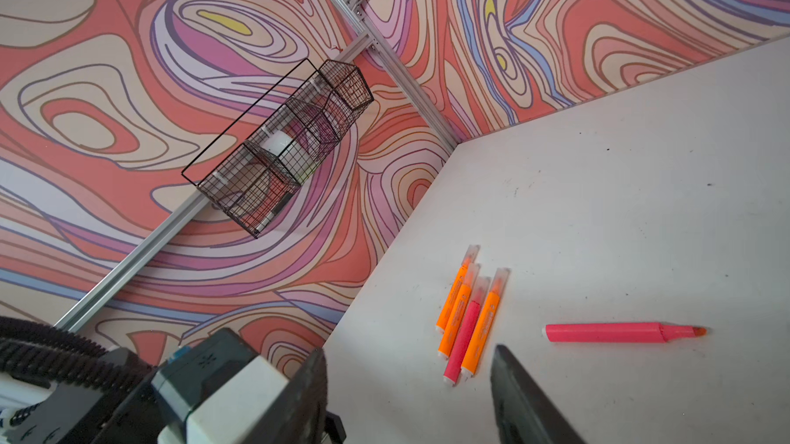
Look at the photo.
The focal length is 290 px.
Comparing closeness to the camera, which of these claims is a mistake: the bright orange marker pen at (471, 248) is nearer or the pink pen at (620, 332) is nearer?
the bright orange marker pen is nearer
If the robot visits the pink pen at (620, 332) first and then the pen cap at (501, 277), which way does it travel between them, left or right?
left
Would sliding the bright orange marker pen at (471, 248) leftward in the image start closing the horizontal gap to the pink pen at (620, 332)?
no
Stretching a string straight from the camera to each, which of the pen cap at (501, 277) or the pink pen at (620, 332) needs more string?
the pen cap
